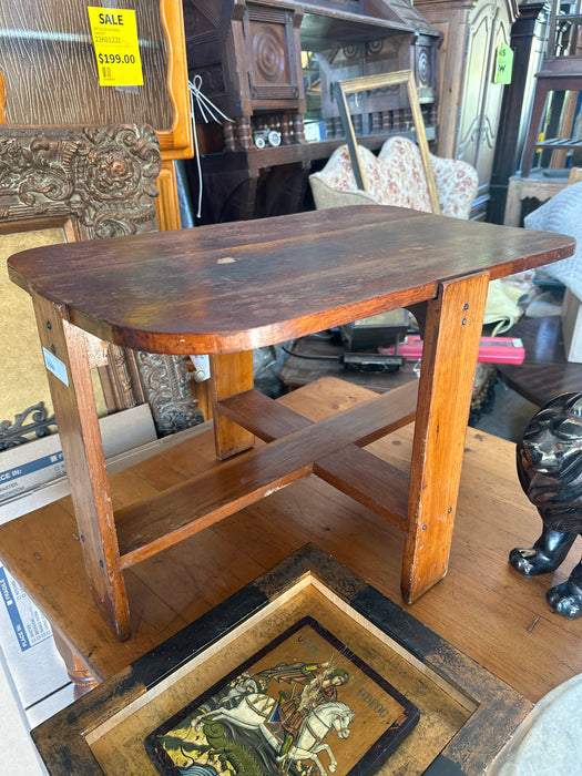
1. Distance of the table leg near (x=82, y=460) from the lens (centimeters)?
83.1 centimeters
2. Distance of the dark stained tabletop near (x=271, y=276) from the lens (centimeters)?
81.5 centimeters
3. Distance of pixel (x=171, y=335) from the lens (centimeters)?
67.1 centimeters
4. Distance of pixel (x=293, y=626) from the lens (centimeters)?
88.8 centimeters
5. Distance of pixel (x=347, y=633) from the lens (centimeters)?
87.8 centimeters
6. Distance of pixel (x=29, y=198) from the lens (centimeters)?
115.8 centimeters
